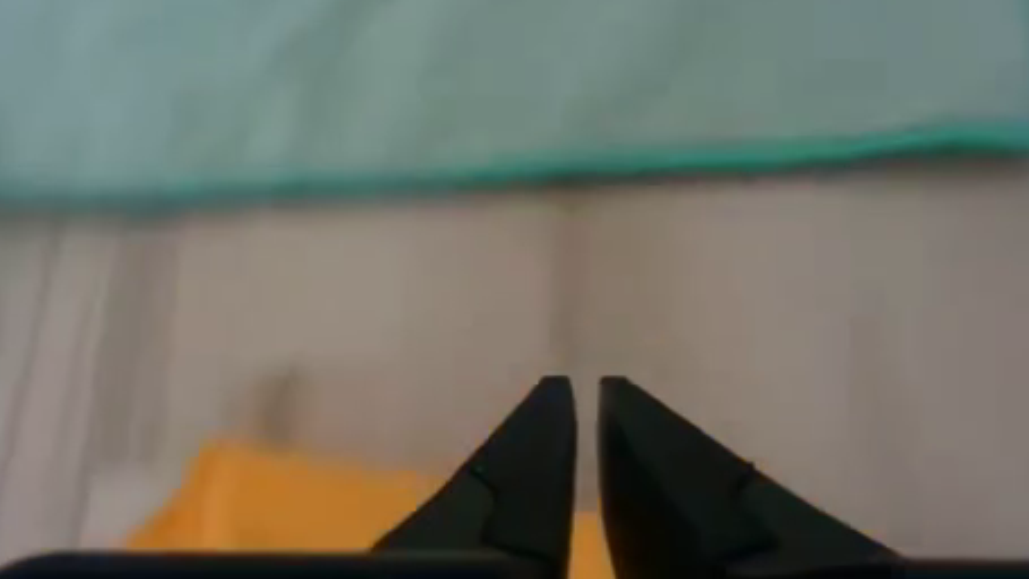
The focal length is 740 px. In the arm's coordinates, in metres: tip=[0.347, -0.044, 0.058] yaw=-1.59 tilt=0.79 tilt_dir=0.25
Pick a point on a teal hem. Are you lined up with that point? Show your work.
Teal hem: pixel (1025, 136)
Going straight down, the gripper lands at: (646, 480)
Gap right in the image: about 0.091 m
Gap up in the image: about 0.072 m
Image right, in the arm's axes = (cos(yaw), sin(yaw)) = (cos(-1.59), sin(-1.59)) = (-0.019, -1.000)
Image up, in the arm's axes = (-sin(yaw), cos(yaw)) = (1.000, -0.019)
Move = gap right * image right + gap up * image up = 0.091 * (-0.019, -1.000) + 0.072 * (1.000, -0.019) = (0.070, -0.092) m
Target = tip + move = (0.347, -0.044) + (0.070, -0.092) = (0.417, -0.136) m
Distance to move = sqrt(0.070^2 + (-0.092)^2) = 0.116 m
Lined up (within 0.02 m)? 0.116 >= 0.02, so no
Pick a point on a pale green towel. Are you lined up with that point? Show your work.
Pale green towel: pixel (150, 39)
Going straight down, the gripper lands at: (646, 480)
Gap right in the image: about -0.152 m
Gap up in the image: about 0.146 m
Image right, in the arm's axes = (cos(yaw), sin(yaw)) = (cos(-1.59), sin(-1.59)) = (-0.019, -1.000)
Image up, in the arm's axes = (-sin(yaw), cos(yaw)) = (1.000, -0.019)
Move = gap right * image right + gap up * image up = -0.152 * (-0.019, -1.000) + 0.146 * (1.000, -0.019) = (0.149, 0.149) m
Target = tip + move = (0.347, -0.044) + (0.149, 0.149) = (0.496, 0.105) m
Distance to move = sqrt(0.149^2 + 0.149^2) = 0.211 m
Lined up (within 0.02 m)? 0.211 >= 0.02, so no
